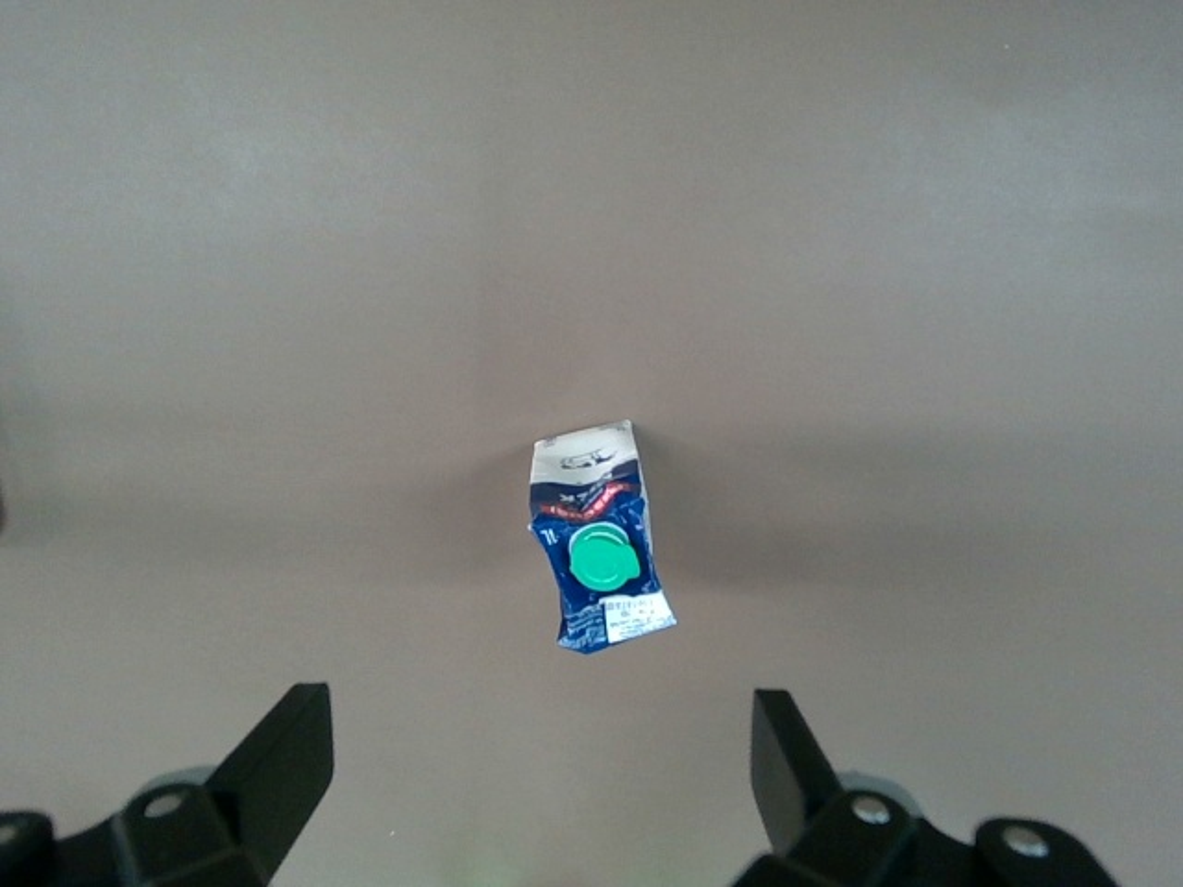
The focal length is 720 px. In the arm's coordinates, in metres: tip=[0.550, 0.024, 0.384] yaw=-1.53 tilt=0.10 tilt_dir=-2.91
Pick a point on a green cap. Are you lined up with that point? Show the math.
Green cap: pixel (605, 562)
Spot straight below the gripper: (567, 419)
Gap right in the image: about 0.020 m
Gap up in the image: about -0.039 m
Image right, in the arm's axes = (cos(yaw), sin(yaw)) = (cos(-1.53), sin(-1.53)) = (0.041, -0.999)
Image up, in the arm's axes = (-sin(yaw), cos(yaw)) = (0.999, 0.041)
Move = gap right * image right + gap up * image up = 0.020 * (0.041, -0.999) + (-0.039) * (0.999, 0.041) = (-0.038, -0.022) m
Goal = tip + move = (0.550, 0.024) + (-0.038, -0.022) = (0.512, 0.002) m
Distance to move = sqrt((-0.038)^2 + (-0.022)^2) = 0.044 m
Lined up (within 0.02 m)? 0.044 >= 0.02, so no
